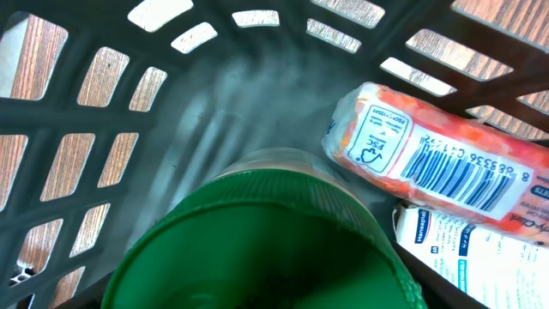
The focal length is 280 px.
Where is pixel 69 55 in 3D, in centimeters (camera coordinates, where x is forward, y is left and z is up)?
(7.6, 5.7, 2.8)

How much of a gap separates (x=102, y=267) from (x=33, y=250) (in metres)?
0.08

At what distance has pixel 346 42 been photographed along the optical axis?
109mm

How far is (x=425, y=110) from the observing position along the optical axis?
2.96 inches

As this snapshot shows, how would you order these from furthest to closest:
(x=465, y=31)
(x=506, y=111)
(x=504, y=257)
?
(x=504, y=257) > (x=506, y=111) > (x=465, y=31)

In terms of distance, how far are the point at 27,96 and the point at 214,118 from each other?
0.14 metres

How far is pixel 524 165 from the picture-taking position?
0.231 feet

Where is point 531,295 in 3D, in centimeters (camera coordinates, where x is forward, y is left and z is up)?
(10.6, -9.8, -5.4)

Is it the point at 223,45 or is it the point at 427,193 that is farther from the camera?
the point at 223,45

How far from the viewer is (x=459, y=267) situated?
107mm

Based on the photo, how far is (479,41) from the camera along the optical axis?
0.214ft

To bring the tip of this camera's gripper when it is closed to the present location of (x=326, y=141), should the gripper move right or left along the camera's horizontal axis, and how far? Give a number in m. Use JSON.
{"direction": "right", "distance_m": 0.018}

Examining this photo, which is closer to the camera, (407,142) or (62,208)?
(407,142)

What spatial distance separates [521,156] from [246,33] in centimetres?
10.3

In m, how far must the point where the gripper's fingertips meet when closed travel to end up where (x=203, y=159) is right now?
0.06

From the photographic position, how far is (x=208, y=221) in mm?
53

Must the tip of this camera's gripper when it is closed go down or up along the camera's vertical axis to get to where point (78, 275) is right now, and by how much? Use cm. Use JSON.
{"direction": "down", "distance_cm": 2.4}

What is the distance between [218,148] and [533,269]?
0.14 meters

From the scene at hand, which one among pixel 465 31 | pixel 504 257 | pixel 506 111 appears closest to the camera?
pixel 465 31

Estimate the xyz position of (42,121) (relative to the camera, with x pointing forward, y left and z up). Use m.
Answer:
(0.077, 0.065, 0.009)

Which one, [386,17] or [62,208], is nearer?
[386,17]

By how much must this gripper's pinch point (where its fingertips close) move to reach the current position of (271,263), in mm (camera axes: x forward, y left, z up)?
(-42, 0, 13)

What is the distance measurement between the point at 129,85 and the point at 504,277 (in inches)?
6.35

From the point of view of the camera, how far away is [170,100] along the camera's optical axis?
0.422ft

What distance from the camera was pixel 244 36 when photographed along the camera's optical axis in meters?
0.12

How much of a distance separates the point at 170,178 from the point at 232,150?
0.116 feet

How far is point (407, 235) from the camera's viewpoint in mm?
109
